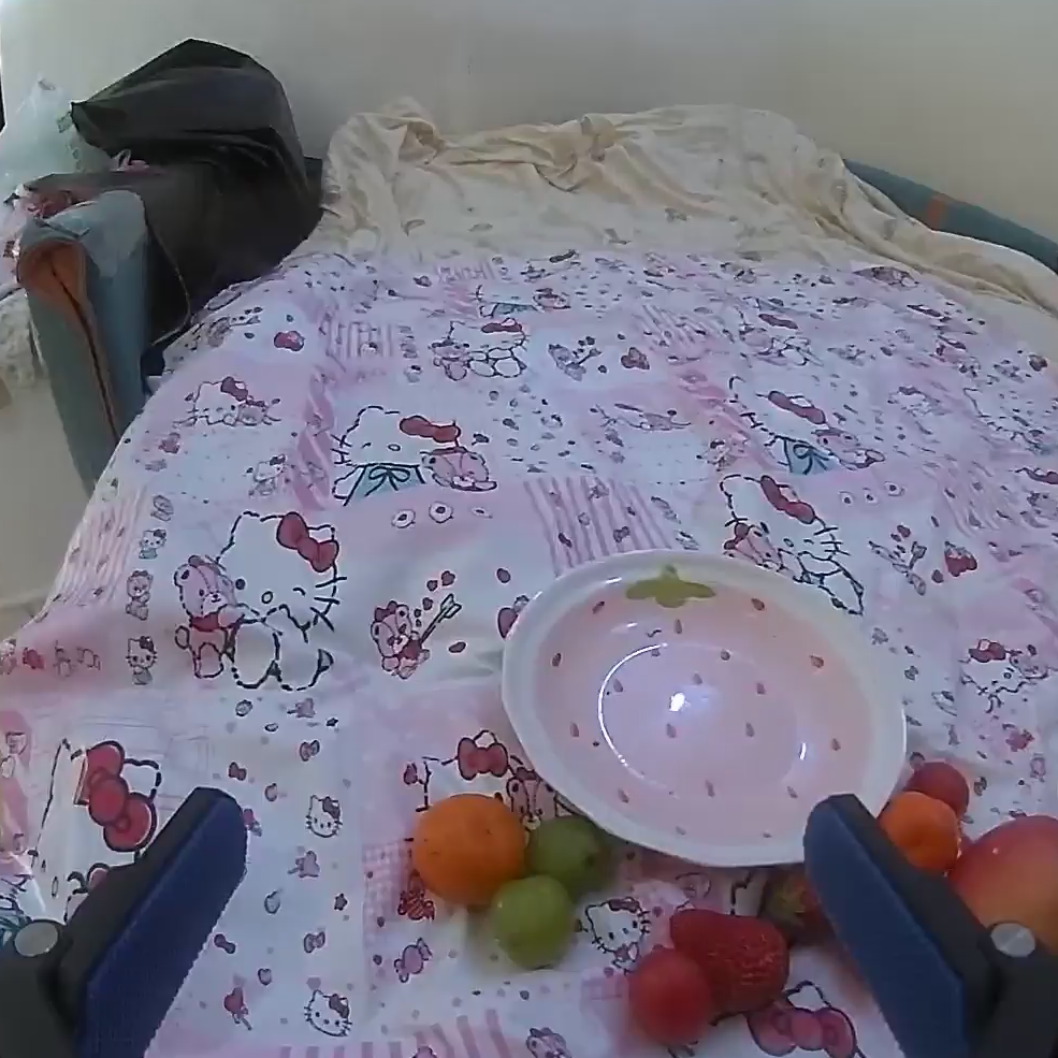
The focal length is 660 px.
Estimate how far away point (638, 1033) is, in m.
0.19
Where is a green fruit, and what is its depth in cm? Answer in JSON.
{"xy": [533, 910], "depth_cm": 21.2}
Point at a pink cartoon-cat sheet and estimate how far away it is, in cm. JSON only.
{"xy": [372, 453], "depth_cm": 44.3}
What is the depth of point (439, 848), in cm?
23.1
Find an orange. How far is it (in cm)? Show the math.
Location: (467, 841)
Endpoints: (411, 850), (524, 850)
Size in the image = 524 - 411 = 113 px
Real size ≈ 4.2 cm
Distance from the camera = focal length · real size / size in the image = 660 · 4.2 / 113 = 24.5 cm
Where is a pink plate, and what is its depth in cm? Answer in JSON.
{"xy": [694, 700], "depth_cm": 32.7}
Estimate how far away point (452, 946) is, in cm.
22.4
